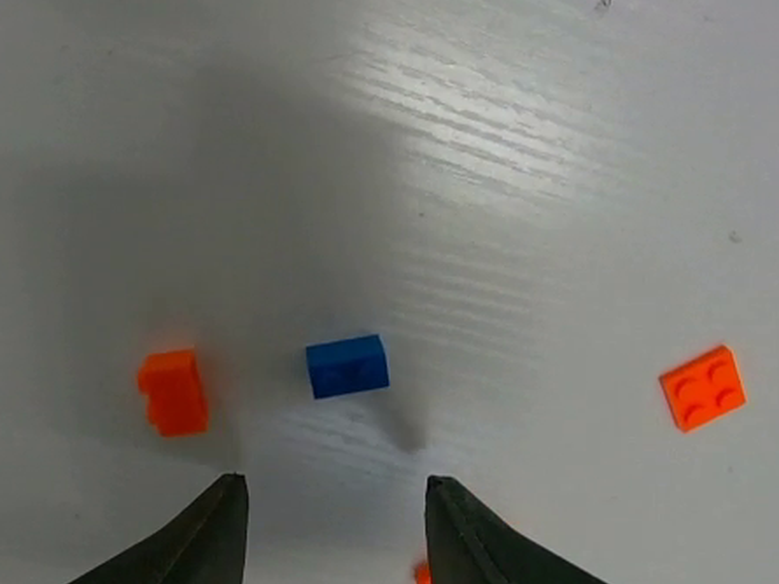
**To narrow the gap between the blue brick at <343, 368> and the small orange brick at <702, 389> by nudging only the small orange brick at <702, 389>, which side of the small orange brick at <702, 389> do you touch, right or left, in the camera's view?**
right

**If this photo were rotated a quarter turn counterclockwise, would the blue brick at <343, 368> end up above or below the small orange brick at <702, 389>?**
below

